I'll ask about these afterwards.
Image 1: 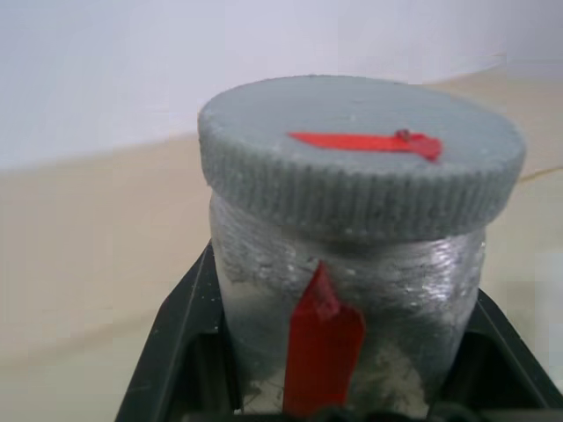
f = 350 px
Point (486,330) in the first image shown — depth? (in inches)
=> 2.4 inches
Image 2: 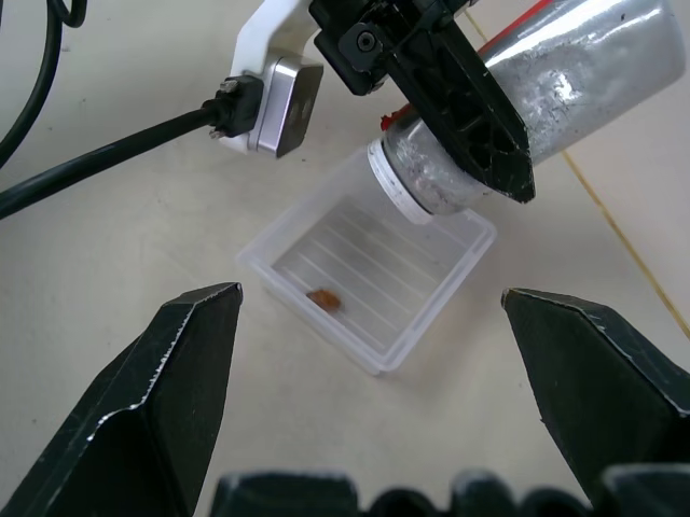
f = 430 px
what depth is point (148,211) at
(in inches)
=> 10.1 inches
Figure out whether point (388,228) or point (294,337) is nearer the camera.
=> Point (294,337)
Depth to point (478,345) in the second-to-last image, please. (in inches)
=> 2.4 inches
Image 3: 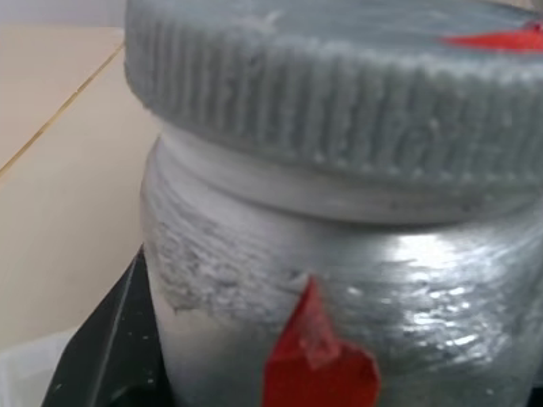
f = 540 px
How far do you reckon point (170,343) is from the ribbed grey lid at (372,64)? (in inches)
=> 1.5 inches
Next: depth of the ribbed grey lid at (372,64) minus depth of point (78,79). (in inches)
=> -17.9 inches
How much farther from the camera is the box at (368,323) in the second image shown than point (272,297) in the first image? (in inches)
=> 7.5 inches
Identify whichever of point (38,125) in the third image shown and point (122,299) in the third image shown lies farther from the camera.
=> Point (38,125) in the third image shown
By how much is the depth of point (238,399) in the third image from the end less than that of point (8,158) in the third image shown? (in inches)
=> 12.2 inches
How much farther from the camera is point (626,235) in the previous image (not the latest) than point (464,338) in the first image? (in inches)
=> 9.3 inches
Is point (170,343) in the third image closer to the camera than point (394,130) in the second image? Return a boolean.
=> True
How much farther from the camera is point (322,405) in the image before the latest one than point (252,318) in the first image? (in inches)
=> 6.3 inches
